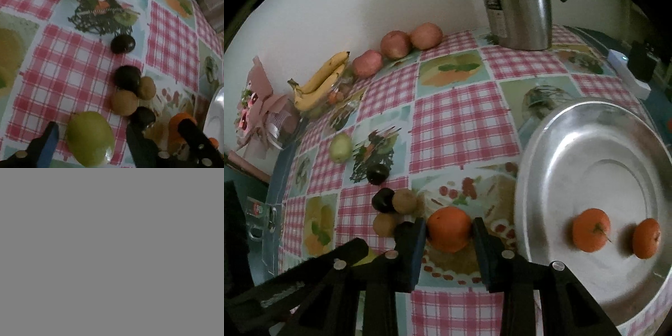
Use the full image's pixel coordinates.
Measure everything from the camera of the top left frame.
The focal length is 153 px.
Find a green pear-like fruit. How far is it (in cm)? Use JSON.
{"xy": [90, 139], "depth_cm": 11.1}
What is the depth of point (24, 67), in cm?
13.6
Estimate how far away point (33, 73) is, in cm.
13.8
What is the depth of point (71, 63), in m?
0.15
